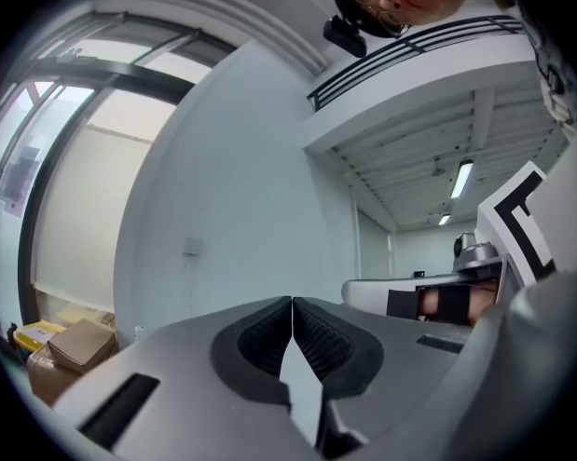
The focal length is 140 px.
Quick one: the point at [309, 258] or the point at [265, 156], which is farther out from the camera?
the point at [309, 258]
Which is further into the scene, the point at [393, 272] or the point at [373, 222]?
the point at [393, 272]
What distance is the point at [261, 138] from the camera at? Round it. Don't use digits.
one hundred one centimetres
